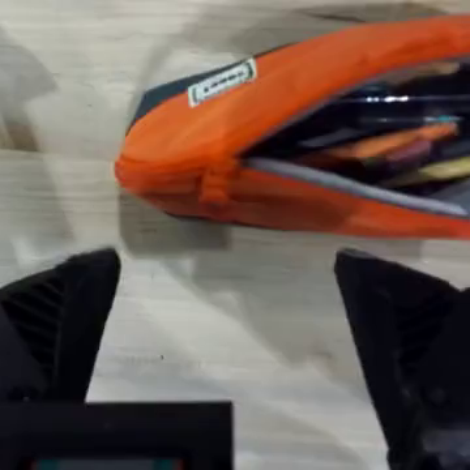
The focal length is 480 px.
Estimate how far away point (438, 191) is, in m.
0.26
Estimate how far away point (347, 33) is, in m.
0.20
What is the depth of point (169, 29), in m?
0.27
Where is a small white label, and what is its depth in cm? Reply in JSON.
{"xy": [240, 73], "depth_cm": 23.5}
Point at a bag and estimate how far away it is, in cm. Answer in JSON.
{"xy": [217, 141], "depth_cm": 19.5}
